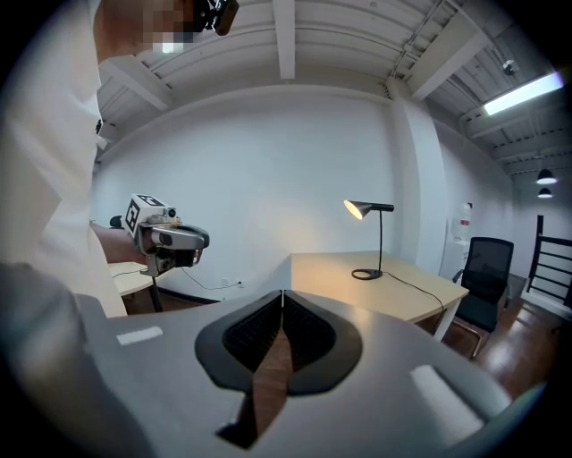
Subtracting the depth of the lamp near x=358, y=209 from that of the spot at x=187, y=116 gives fifty-one centimetres.
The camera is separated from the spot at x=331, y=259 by one hundred five centimetres.
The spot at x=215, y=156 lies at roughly one hundred twenty-three centimetres from the camera.
